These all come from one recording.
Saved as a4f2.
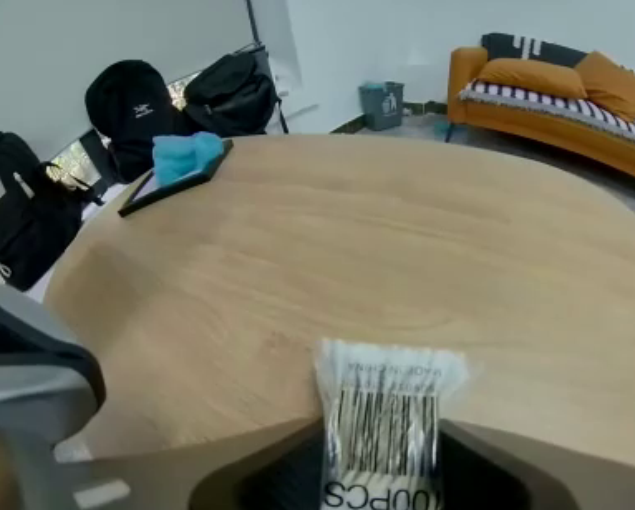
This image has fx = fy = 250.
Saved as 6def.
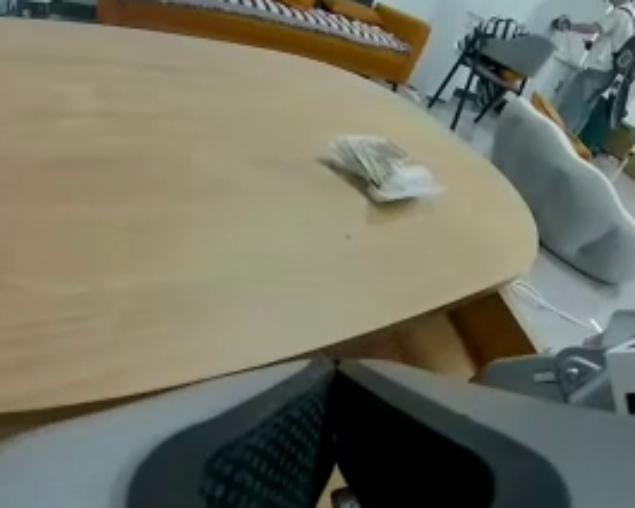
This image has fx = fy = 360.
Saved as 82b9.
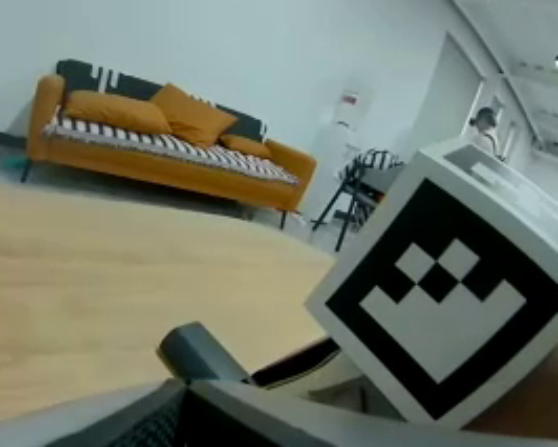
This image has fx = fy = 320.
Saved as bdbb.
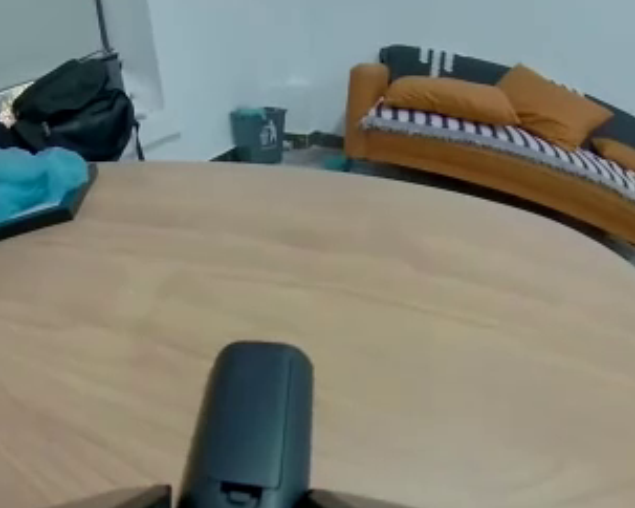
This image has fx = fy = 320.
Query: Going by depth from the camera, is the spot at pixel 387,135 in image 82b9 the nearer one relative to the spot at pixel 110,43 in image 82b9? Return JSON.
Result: {"result": false}
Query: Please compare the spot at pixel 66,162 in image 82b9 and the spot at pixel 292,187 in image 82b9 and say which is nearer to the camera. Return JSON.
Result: {"result": "spot at pixel 66,162 in image 82b9"}
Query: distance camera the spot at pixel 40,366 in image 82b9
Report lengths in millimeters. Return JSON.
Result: {"result_mm": 149}
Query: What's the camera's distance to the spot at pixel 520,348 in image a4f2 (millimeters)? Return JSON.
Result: {"result_mm": 113}
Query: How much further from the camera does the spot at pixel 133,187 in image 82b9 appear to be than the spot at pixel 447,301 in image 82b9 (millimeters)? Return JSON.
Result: {"result_mm": 1675}
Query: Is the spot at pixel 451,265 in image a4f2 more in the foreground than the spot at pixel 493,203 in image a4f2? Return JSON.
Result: {"result": true}
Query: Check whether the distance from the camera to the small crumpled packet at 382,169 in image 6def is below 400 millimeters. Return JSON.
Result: {"result": true}
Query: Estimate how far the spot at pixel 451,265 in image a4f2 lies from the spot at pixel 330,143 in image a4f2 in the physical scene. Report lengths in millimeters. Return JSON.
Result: {"result_mm": 301}
